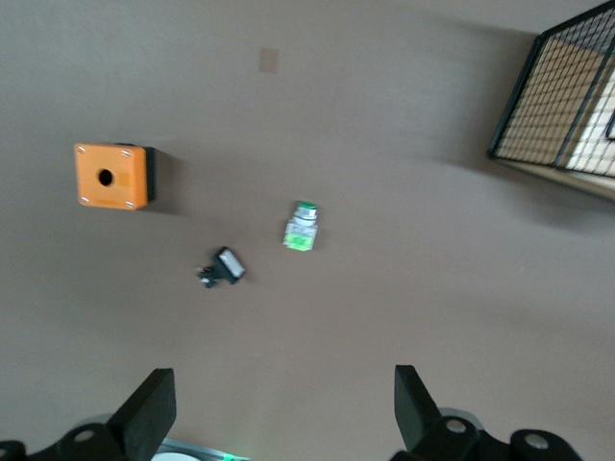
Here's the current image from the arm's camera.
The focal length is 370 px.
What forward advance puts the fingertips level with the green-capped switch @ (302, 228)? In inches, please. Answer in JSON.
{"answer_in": 13.6}

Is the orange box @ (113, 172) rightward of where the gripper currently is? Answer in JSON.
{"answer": false}

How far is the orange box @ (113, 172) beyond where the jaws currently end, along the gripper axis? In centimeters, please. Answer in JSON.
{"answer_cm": 30.6}

